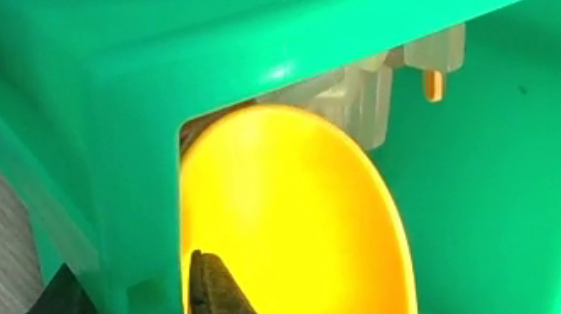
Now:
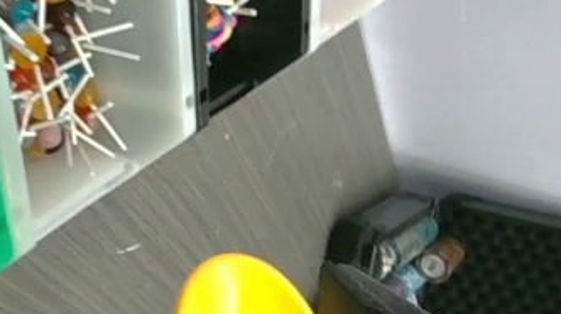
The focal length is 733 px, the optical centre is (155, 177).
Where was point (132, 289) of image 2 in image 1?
out of view
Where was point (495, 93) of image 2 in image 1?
out of view
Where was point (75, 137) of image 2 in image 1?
hidden
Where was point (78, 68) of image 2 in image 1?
out of view
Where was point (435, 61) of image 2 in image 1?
out of view
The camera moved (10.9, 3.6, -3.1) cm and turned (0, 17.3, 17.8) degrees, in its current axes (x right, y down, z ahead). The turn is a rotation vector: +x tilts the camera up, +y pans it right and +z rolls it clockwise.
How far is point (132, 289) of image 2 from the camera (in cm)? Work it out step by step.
Match in image 1: out of view, so can't triangulate
Depth by eye ≈ 48.5 cm
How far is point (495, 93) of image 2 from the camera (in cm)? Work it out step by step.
Match in image 1: out of view, so can't triangulate
Depth by eye ≈ 73.0 cm
